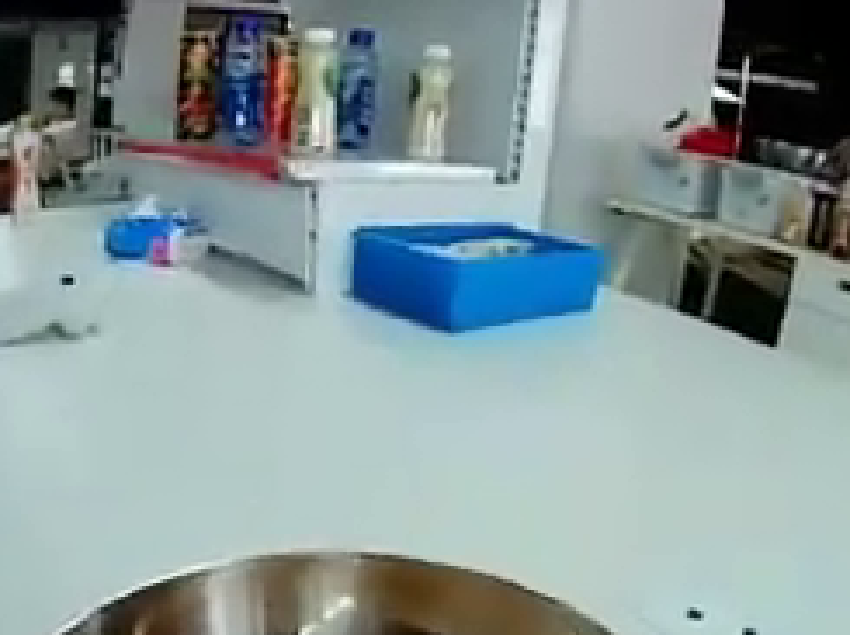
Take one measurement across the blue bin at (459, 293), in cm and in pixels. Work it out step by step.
Real size ≈ 31.5 cm
Opposite edges: (352, 277), (598, 277)
Size in pixels = 598 - 352 = 246 px
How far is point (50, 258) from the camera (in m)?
1.021
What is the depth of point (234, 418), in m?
0.548
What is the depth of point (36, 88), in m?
5.664
